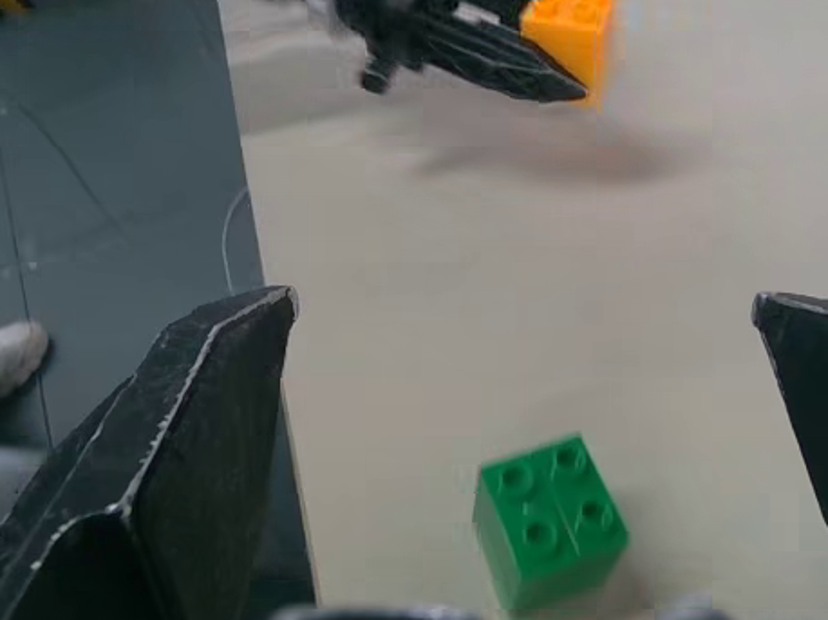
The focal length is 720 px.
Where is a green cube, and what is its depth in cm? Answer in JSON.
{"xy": [550, 530], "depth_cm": 18.2}
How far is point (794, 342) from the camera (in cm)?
9.4
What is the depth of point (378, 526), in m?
0.212
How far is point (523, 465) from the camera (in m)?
0.191
